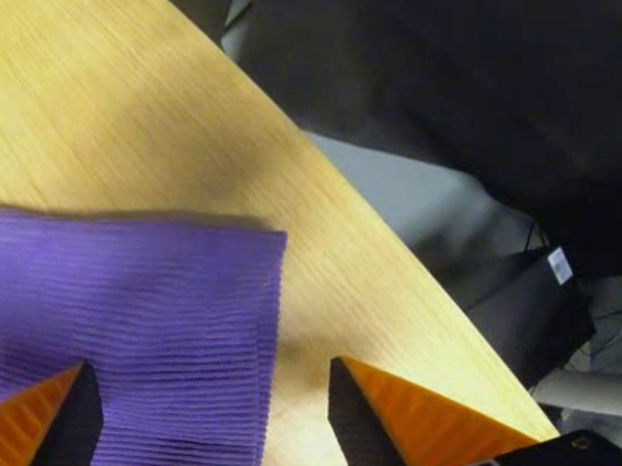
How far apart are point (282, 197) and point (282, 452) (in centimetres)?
10.7

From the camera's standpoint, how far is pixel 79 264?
14.8 cm

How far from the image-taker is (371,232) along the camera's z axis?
0.175 metres

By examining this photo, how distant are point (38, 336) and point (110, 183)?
68mm

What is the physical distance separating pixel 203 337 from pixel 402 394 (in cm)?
6.9

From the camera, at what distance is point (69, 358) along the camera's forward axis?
0.141 metres

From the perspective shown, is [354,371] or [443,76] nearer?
[354,371]

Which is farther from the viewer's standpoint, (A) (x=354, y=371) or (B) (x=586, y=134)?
(B) (x=586, y=134)

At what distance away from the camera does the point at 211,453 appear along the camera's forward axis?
0.144 m

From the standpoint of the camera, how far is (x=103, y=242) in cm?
15.1

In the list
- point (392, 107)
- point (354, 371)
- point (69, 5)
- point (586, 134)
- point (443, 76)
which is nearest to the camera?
point (354, 371)

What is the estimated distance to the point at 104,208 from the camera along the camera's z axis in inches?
6.12

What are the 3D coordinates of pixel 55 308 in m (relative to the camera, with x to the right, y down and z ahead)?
(-0.086, 0.032, 0.143)

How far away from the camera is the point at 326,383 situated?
16.3 cm

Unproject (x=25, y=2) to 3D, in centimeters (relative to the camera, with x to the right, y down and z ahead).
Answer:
(-12.4, -11.9, 16.0)

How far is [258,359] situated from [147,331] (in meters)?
0.039

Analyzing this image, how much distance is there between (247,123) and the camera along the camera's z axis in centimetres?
17.2

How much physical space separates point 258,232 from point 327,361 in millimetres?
58

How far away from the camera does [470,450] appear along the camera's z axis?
0.098m

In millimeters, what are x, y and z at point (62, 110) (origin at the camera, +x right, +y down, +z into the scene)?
(-94, -53, 157)

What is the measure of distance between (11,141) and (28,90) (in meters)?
0.026

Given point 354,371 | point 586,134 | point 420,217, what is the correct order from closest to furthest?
1. point 354,371
2. point 586,134
3. point 420,217

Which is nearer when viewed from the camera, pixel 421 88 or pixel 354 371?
pixel 354 371
